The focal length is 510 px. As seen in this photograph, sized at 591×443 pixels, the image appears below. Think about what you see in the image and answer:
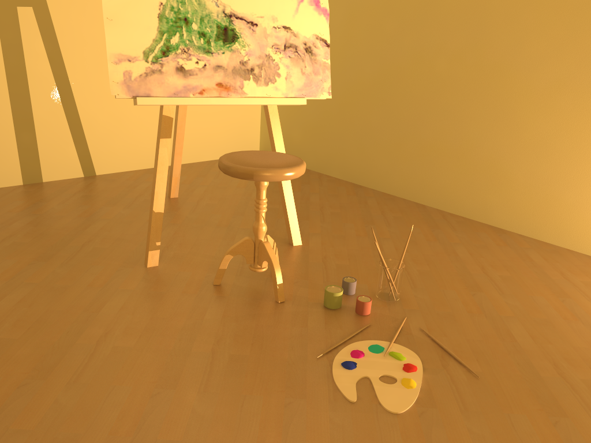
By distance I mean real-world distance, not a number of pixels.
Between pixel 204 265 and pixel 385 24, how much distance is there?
7.00ft

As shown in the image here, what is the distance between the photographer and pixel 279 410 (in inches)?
57.7

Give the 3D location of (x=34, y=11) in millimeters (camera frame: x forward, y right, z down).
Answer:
(3108, -1586, -1274)

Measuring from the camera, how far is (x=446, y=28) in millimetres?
3125

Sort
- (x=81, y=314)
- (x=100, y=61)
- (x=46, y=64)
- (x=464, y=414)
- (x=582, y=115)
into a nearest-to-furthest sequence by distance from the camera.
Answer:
(x=464, y=414)
(x=81, y=314)
(x=582, y=115)
(x=46, y=64)
(x=100, y=61)

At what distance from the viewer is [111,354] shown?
1669 millimetres

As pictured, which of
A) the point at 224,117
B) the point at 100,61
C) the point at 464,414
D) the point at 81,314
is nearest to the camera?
the point at 464,414

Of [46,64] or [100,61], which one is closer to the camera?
[46,64]

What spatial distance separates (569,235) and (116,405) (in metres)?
2.49

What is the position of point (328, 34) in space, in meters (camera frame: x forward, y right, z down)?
(2.50, 0.16, -0.92)

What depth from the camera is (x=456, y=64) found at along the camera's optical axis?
3.12 metres

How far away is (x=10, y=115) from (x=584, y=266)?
3415 mm

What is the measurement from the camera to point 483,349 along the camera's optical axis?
1832 mm

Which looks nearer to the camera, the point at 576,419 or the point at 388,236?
the point at 576,419

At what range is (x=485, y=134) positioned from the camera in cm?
307

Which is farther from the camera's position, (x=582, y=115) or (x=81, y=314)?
(x=582, y=115)

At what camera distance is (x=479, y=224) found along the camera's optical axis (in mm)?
3164

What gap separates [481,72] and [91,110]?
2548 mm

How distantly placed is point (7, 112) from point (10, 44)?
405 millimetres

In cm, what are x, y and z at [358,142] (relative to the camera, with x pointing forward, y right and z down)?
(380, 46, -59)

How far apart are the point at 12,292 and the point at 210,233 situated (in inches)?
39.5

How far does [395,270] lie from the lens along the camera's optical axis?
6.78 ft

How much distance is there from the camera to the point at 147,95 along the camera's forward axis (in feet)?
6.98
